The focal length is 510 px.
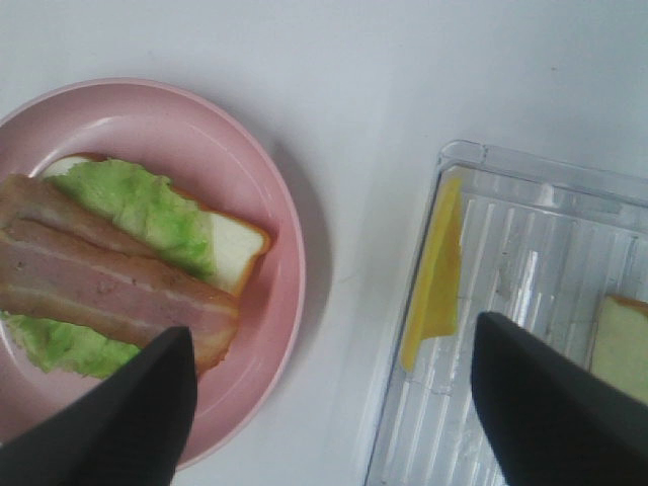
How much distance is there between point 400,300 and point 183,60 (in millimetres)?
186

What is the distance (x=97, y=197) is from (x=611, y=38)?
0.949ft

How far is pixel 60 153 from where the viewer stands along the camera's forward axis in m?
0.287

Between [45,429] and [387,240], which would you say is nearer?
[45,429]

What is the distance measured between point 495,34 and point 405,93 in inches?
2.31

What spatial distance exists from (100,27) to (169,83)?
5.3 centimetres

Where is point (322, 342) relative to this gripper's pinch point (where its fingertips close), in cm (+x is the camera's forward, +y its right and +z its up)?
(16.4, -0.1, -3.6)

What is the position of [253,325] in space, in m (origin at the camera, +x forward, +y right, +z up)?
(0.281, -0.039, -0.056)

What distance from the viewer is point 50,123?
27.9 cm

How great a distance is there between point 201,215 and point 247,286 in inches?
1.89

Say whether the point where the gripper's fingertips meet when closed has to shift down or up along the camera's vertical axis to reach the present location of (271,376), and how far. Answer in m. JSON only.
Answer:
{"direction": "down", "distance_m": 0.045}

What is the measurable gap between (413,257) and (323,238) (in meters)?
0.051

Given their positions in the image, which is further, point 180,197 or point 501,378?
point 180,197

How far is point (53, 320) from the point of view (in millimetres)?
267

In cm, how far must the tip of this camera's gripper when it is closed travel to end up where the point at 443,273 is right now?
15.8

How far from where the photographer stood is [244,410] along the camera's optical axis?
0.258 m

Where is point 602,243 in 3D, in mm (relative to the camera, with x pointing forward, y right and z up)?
(276, 150, -11)

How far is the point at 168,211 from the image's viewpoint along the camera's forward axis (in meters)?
0.262

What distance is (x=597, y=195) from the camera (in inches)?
9.27

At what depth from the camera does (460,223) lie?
27.8cm

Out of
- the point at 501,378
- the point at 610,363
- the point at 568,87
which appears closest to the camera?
the point at 501,378

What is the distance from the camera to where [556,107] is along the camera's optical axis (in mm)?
280

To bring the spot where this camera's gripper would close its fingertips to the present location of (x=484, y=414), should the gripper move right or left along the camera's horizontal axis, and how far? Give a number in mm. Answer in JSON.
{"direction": "right", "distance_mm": 35}

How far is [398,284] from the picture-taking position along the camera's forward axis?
11.13 inches

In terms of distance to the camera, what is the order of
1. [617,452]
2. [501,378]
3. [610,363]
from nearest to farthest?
[617,452]
[501,378]
[610,363]

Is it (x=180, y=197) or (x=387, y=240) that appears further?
(x=387, y=240)

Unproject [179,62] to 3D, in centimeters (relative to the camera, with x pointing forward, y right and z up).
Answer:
(29.6, -8.4, 9.4)
